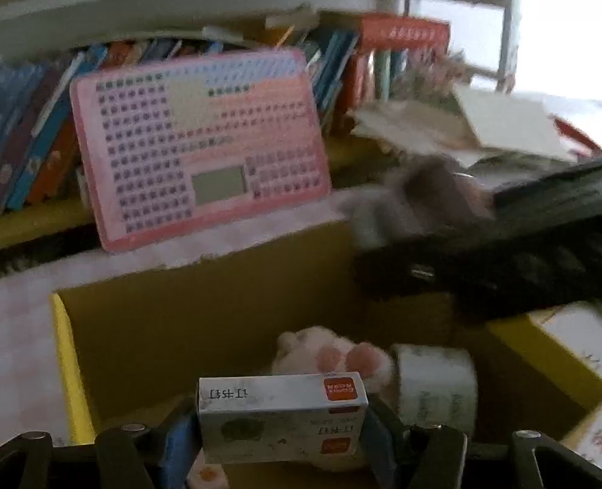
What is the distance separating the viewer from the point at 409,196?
15.8 centimetres

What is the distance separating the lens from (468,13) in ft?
3.256

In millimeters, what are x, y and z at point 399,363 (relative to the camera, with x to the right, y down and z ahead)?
(56, 67, 250)

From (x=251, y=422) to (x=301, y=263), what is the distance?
0.697ft

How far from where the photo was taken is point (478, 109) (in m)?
0.598

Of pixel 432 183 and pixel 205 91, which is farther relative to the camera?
pixel 205 91

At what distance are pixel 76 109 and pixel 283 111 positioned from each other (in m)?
0.269

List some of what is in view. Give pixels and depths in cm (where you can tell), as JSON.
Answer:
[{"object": "open yellow cardboard box", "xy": [71, 363]}, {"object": "pink plush paw", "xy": [331, 357], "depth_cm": 26.9}, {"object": "pink keyboard toy", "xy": [200, 149], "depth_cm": 54.9}]

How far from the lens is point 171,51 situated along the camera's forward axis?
54.4 centimetres

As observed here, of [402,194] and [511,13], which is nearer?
[402,194]

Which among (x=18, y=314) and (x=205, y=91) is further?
(x=205, y=91)

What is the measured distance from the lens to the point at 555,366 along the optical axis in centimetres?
21.8

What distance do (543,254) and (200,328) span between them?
10.02 inches

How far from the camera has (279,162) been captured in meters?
0.602

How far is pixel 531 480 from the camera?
0.222ft

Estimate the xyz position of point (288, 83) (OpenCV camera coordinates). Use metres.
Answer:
(-0.016, -0.222, 0.604)

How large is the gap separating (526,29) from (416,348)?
1.303 m

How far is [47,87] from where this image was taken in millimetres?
483
